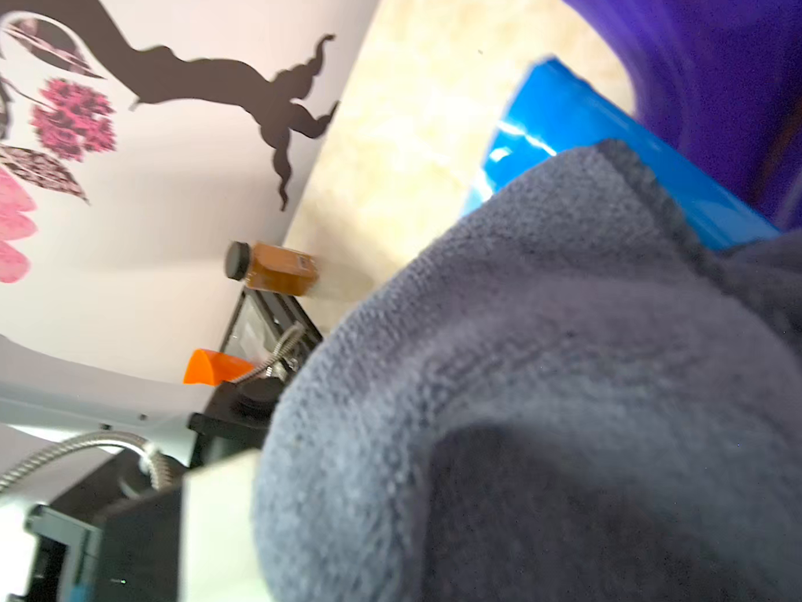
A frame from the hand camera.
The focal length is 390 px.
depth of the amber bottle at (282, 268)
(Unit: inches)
About 18.5 in.
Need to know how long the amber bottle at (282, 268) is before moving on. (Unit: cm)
That's around 11.2 cm.
